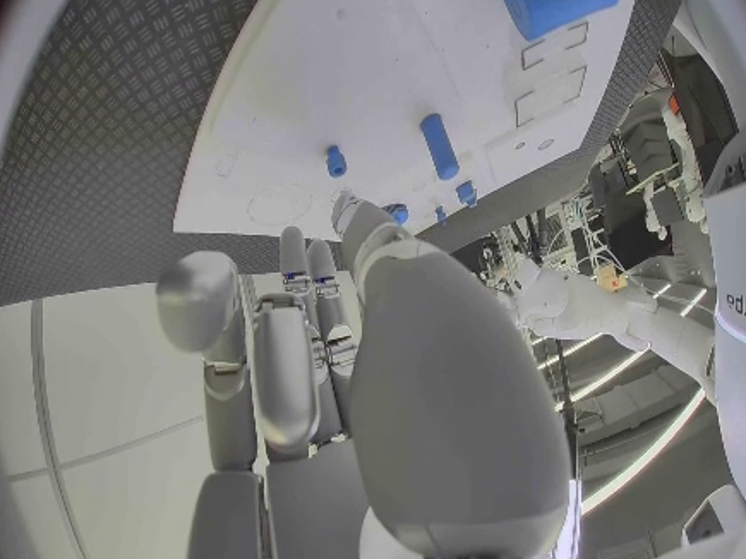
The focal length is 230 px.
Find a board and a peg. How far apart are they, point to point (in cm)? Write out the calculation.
Board: pixel (378, 42), depth ≈ 9.1 cm
Peg: pixel (441, 144), depth ≈ 14.1 cm
Difference across the image ≈ 4.7 cm
Depth difference = 14.1 - 9.1 = 5.0 cm
Straight-line distance = √(difference across the image² + depth difference²) = √(4.7² + 5.0²) = 6.9 cm
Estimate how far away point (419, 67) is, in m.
0.113
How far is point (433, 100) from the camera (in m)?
0.140
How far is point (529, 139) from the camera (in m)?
0.216
